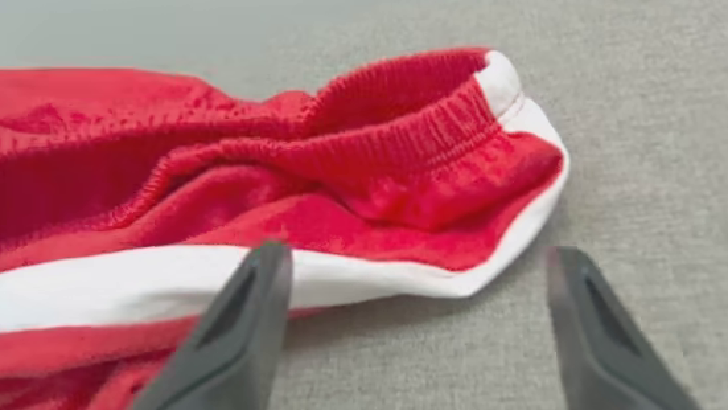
garment position in the image: (180, 195)
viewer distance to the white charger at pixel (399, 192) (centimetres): not found
est. distance the point at (474, 208) to the point at (441, 274) (centimetres): 2.3
